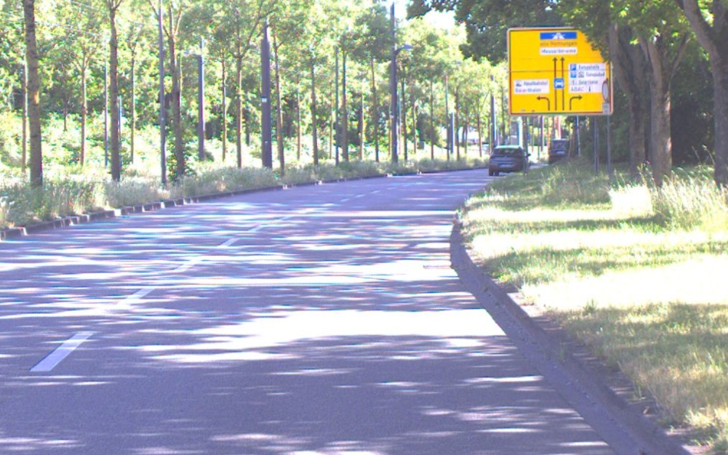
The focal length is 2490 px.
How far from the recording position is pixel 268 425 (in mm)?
12824

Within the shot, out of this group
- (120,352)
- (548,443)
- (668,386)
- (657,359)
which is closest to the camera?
(548,443)

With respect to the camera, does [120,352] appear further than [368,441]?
Yes

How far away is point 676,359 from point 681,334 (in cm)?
203

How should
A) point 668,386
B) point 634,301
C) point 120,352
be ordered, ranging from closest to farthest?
point 668,386 → point 120,352 → point 634,301

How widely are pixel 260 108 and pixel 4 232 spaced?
1746 inches

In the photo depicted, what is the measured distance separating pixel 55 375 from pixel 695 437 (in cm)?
515

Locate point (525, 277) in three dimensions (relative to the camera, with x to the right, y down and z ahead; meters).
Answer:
(1.49, 0.46, 23.21)

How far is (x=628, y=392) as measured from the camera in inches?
530

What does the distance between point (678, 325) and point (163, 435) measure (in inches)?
223

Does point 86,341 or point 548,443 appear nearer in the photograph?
point 548,443

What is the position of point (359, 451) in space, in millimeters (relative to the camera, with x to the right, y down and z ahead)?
(-23, 1045, 11763)

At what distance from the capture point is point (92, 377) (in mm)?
15198

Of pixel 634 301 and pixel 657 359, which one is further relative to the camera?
pixel 634 301

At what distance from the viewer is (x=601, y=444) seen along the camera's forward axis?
1205cm

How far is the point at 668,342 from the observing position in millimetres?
15376

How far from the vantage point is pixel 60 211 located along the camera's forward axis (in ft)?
133

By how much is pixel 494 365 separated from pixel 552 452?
4.26 meters

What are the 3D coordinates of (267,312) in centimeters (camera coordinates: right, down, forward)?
(-80, 70, 2070)

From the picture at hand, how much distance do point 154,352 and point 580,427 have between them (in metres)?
4.82

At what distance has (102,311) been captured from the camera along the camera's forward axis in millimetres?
20845

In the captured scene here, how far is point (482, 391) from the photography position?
14.6m

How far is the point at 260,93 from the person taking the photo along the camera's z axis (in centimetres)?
7841
